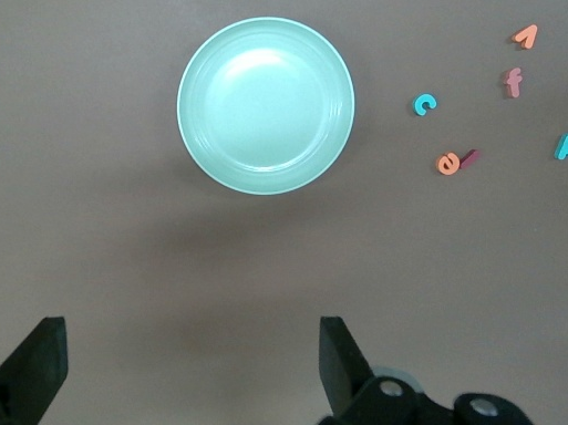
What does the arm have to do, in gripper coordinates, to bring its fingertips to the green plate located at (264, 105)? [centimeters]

right: 5.8 cm, up: 10.0 cm, forward: 33.7 cm

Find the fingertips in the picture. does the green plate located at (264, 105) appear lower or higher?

higher

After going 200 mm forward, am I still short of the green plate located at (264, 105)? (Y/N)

Y

